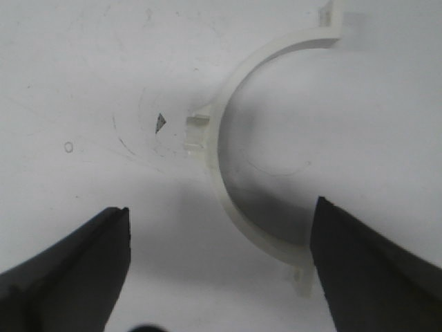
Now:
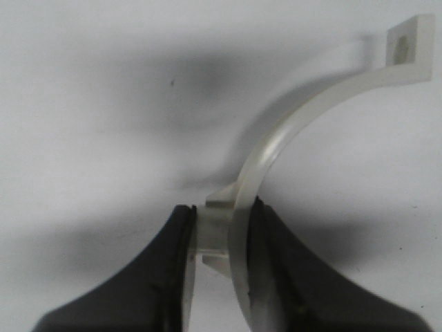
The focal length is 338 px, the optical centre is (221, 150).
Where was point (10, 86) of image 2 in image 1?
out of view
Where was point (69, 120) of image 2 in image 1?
out of view
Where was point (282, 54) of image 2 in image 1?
out of view
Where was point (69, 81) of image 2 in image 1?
out of view
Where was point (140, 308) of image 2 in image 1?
on the gripper
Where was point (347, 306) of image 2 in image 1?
on the gripper
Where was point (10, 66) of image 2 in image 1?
out of view
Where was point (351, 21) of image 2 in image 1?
out of view
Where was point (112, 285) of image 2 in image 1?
on the gripper
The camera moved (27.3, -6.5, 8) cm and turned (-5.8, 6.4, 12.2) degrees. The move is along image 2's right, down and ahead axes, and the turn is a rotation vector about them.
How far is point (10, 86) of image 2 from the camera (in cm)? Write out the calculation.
In image 1: out of view, so can't triangulate
Depth ≈ 13.1 cm
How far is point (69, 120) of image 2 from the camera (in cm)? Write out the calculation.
In image 1: out of view, so can't triangulate
Depth ≈ 13.6 cm
